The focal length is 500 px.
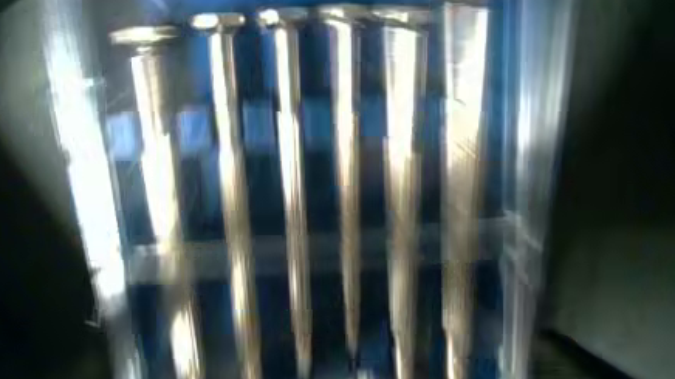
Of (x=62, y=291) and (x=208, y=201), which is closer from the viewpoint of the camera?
(x=208, y=201)

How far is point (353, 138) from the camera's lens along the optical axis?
111 mm

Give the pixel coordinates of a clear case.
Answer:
(316,223)

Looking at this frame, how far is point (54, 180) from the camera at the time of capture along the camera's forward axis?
126 millimetres

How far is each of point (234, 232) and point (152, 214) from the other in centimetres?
1.9

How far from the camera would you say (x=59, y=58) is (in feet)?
0.372

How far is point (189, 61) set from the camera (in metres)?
0.105

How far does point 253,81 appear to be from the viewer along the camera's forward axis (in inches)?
4.21

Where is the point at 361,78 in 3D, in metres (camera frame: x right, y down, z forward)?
(0.005, -0.024, 0.107)

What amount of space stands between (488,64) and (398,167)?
0.096 ft

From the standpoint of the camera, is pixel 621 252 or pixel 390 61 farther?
pixel 621 252

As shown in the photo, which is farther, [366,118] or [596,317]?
[596,317]

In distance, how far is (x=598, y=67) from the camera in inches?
4.41

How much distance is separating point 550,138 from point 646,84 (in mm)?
23

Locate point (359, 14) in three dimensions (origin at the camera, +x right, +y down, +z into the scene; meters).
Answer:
(0.005, -0.036, 0.103)

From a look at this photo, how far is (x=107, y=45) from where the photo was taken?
10.6 centimetres

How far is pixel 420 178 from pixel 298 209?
2.8cm

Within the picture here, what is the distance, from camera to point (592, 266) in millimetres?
131
